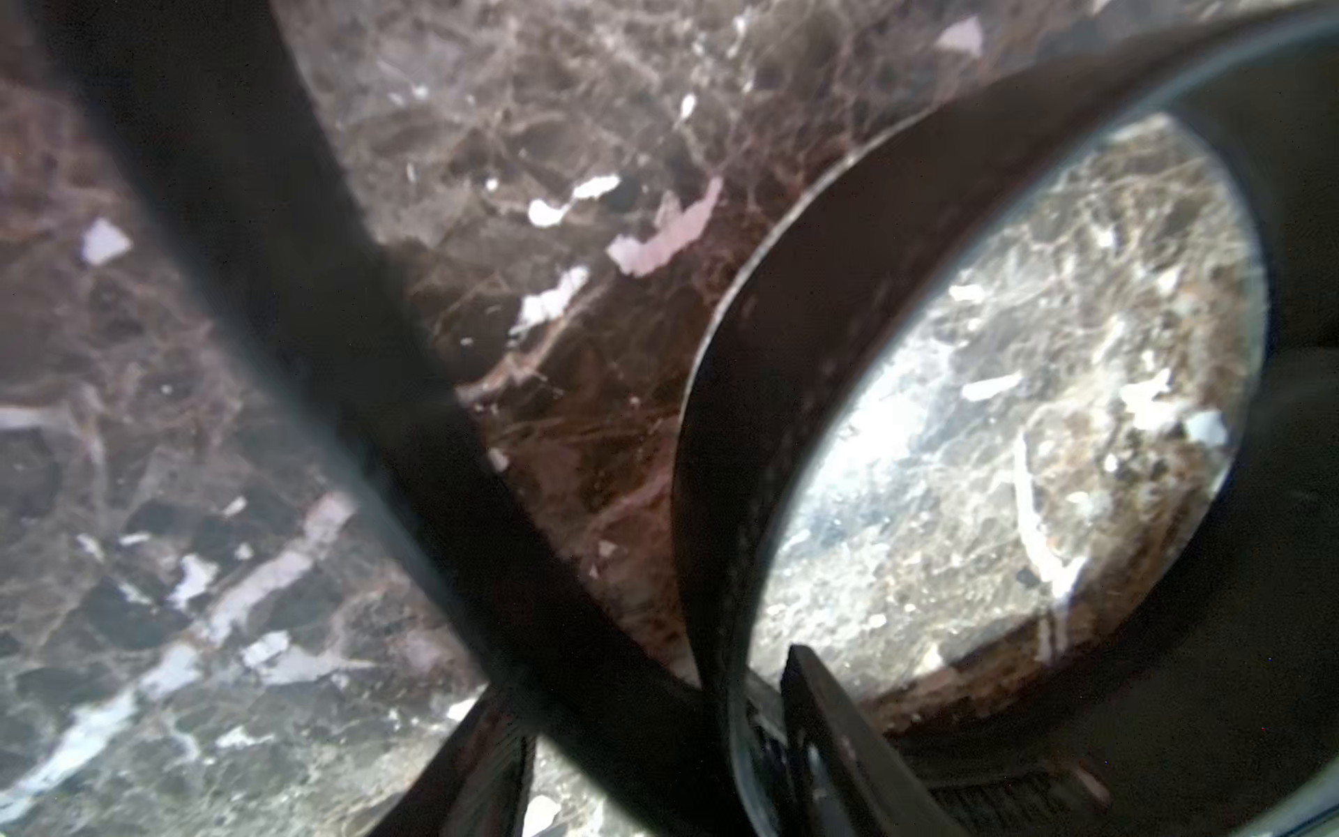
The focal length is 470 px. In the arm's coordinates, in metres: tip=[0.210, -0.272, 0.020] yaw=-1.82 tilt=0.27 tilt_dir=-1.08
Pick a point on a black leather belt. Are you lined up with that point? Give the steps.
Black leather belt: at (183, 74)
Going straight down, the gripper lands at: (653, 647)
Offset right in the picture ≈ -0.060 m
Offset up in the picture ≈ 0.096 m
Picture right, in the arm's axes = (cos(yaw), sin(yaw)) = (cos(-1.82), sin(-1.82)) = (-0.247, -0.969)
Picture up, in the arm's axes = (-sin(yaw), cos(yaw)) = (0.969, -0.247)
Move = offset right · picture right + offset up · picture up = -0.060 · (-0.247, -0.969) + 0.096 · (0.969, -0.247) = (0.108, 0.034) m
New position = tip + move = (0.210, -0.272) + (0.108, 0.034) = (0.318, -0.238) m
Length of the move = √(0.108² + 0.034²) = 0.113 m
Lined up (within 0.02 m)? 0.113 ≥ 0.02, so no
